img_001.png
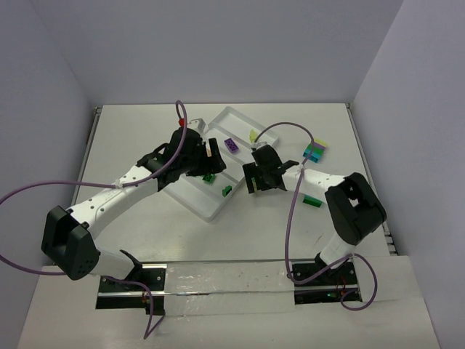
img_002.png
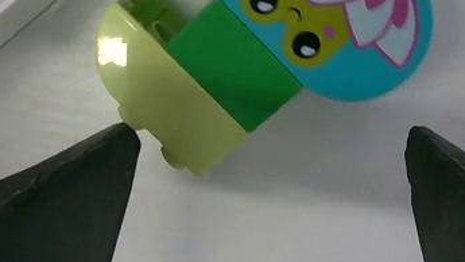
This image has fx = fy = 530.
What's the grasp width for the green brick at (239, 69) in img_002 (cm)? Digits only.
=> 1.8
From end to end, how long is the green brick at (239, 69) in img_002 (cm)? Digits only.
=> 3.1
